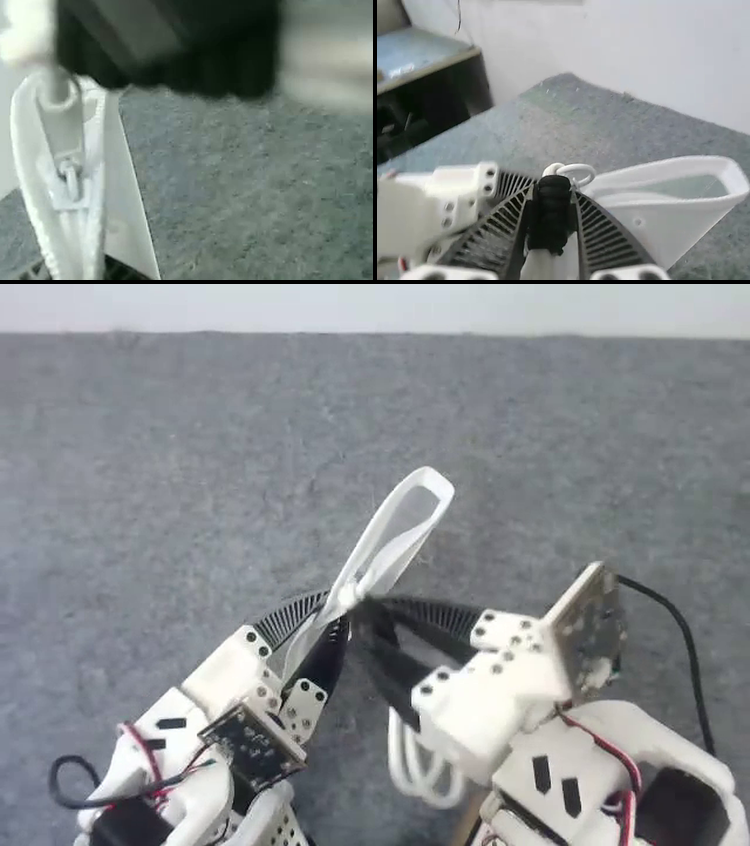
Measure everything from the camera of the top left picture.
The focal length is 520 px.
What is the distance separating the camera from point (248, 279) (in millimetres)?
312

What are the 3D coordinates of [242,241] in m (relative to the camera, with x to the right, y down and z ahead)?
(0.035, 0.064, 0.333)

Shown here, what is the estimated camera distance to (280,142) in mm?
385

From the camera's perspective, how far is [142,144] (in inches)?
17.26

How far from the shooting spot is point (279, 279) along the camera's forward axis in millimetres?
307

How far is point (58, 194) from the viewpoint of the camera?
0.130 m

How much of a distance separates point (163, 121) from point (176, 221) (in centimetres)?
11.5

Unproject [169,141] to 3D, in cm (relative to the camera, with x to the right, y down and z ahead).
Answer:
(-1.4, 0.1, 42.7)

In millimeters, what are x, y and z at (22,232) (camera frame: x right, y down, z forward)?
(-142, 80, 434)

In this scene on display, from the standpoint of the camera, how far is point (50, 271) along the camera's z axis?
0.113 m

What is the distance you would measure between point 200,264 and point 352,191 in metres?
0.103

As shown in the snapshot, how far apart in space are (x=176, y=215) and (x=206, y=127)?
0.089m

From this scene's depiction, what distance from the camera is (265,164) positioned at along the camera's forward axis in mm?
376

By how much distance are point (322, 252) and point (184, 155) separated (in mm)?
136

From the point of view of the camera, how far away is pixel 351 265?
0.300m

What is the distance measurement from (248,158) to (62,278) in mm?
282

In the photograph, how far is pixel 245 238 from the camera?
335mm

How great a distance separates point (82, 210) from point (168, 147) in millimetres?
295
